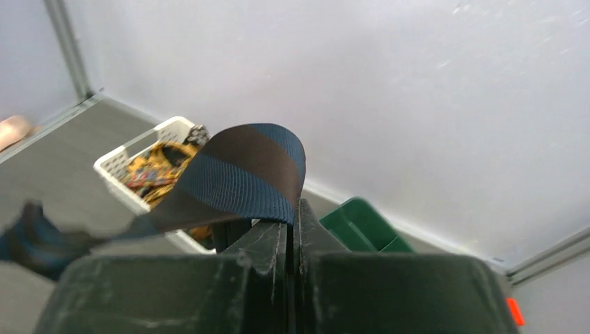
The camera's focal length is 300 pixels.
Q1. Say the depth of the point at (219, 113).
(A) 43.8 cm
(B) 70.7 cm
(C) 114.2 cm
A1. B

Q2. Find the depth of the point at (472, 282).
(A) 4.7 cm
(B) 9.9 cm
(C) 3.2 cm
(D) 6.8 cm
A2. C

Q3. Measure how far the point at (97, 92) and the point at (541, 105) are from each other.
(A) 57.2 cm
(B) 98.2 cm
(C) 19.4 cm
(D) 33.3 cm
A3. B

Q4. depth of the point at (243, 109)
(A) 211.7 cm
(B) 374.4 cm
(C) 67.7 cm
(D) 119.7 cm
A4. C

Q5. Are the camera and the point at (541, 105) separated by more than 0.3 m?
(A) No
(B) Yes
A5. B

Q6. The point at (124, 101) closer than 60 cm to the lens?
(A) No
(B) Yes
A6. A

